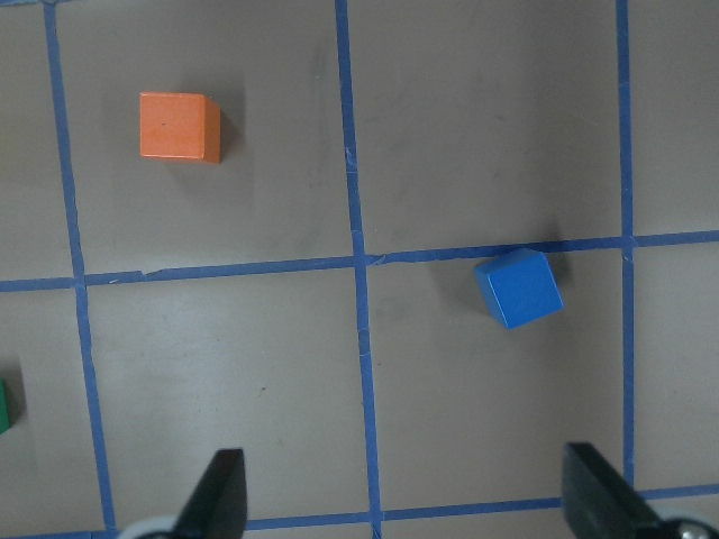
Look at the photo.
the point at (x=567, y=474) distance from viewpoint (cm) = 14.1
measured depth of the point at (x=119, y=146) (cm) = 44.4
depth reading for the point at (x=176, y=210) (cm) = 45.1
